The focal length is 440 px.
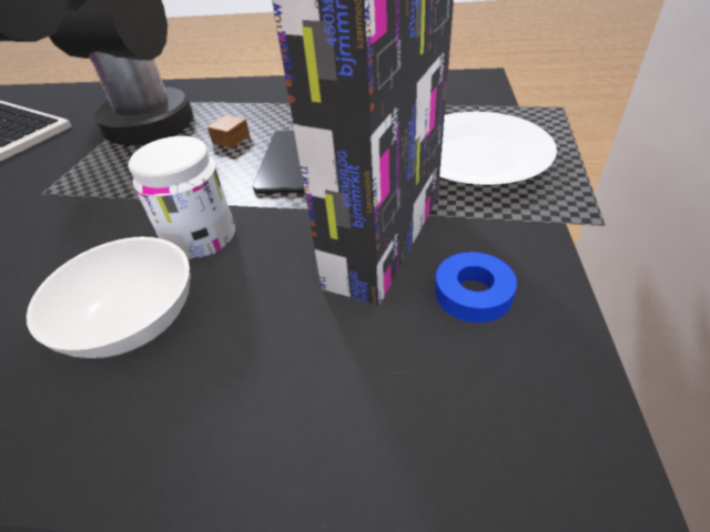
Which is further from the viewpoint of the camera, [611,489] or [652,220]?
[652,220]

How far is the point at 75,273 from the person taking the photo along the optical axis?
0.405m

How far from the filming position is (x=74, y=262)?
402mm

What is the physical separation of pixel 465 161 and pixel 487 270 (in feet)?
0.686

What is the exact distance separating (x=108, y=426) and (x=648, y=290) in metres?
0.779

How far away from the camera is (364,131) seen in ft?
0.920

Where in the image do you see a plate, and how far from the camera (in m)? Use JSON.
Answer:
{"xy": [493, 149], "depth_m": 0.568}

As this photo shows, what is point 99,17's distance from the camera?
1.771ft

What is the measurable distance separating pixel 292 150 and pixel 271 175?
0.064 metres

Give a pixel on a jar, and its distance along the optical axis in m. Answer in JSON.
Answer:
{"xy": [183, 195], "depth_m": 0.401}

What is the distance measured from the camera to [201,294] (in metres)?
0.420

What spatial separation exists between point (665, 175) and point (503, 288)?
19.60 inches

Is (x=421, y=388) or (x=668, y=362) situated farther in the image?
(x=668, y=362)

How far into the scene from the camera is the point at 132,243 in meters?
0.419

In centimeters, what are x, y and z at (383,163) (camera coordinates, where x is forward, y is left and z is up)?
(31.3, -2.0, 7.3)

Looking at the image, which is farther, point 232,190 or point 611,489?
point 232,190

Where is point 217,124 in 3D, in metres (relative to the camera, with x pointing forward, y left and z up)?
(0.622, 0.192, 0.199)

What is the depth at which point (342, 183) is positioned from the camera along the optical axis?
12.48 inches

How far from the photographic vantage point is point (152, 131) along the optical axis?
0.640 metres

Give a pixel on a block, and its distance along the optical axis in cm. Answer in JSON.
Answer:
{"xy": [229, 131], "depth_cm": 60.8}
